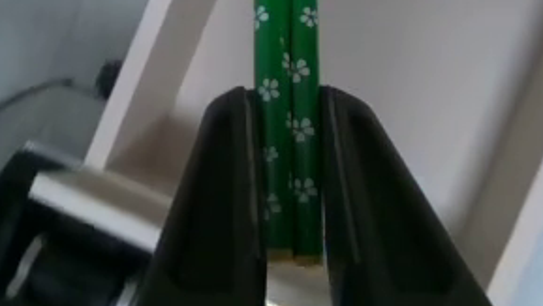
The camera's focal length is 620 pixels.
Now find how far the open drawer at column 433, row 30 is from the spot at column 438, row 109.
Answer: around 7.9 centimeters
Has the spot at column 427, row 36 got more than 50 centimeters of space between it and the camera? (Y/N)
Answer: Y
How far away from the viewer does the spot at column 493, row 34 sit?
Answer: around 60.5 centimeters
